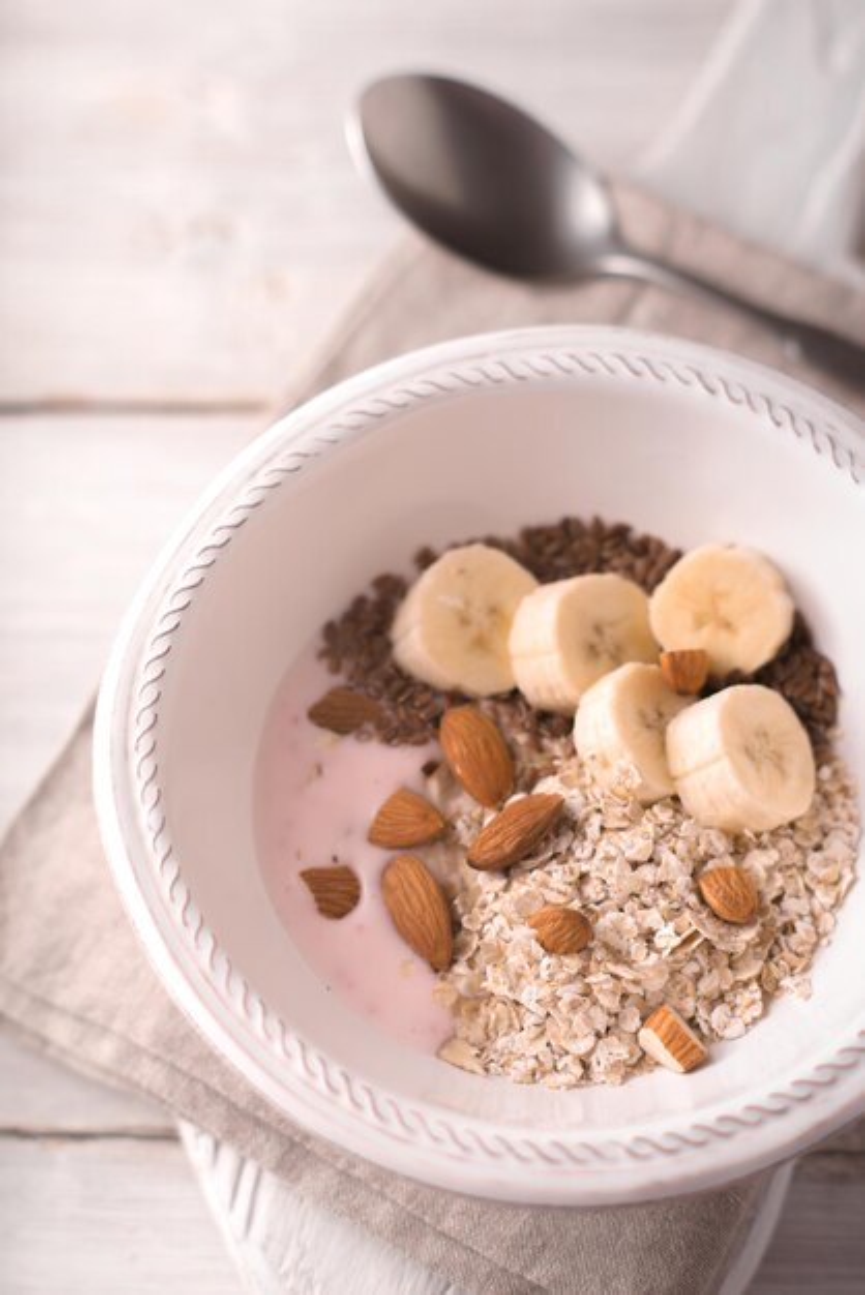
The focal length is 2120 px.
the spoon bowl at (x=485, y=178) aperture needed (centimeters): 3.4
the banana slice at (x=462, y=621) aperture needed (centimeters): 2.8
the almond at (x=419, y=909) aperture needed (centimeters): 1.0
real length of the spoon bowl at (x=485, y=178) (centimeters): 6.4
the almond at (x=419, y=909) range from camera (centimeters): 38.6
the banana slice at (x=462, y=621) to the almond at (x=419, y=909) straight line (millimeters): 57
